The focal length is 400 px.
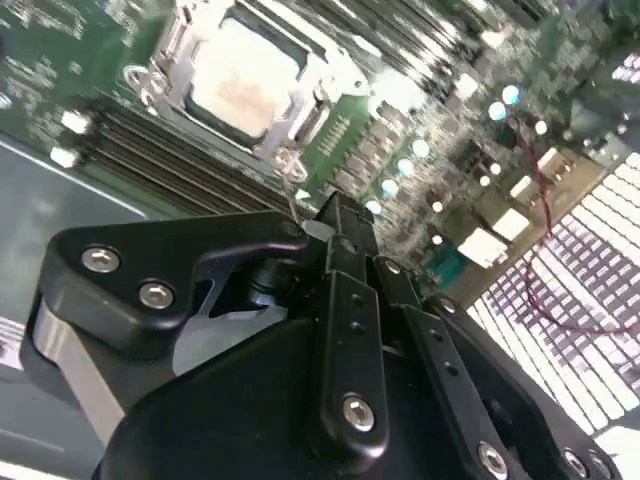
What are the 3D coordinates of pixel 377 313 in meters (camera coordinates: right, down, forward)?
(0.014, 0.018, 0.094)

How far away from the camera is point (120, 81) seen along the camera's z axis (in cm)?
19.6

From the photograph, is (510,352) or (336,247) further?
(510,352)

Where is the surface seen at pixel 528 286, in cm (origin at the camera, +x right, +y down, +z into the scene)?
(11.3, 2.7, 21.2)

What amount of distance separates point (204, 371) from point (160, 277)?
2.1 centimetres

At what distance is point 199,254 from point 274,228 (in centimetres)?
2.9

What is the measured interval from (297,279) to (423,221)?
145 millimetres

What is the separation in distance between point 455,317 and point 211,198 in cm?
15.8

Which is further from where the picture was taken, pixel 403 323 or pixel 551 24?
pixel 551 24

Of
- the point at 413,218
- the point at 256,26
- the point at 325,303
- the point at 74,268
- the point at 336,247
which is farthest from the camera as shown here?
the point at 413,218

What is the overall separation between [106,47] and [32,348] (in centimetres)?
16.5

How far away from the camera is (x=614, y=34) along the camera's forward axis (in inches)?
7.47

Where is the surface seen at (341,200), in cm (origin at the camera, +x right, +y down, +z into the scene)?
(0.9, -1.5, 15.8)

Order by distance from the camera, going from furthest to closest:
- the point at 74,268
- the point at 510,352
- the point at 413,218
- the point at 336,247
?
the point at 413,218, the point at 510,352, the point at 336,247, the point at 74,268

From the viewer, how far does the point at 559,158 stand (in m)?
0.215

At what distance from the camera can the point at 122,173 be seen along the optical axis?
0.718 feet

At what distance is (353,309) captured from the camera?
9.0 cm

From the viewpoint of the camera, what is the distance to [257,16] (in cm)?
17.9

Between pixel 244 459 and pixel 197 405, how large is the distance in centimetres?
1.1

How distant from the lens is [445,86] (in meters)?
0.200

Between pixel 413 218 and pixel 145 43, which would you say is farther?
pixel 413 218

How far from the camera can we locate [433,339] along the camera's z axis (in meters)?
0.093

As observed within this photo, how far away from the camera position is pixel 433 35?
0.187 metres
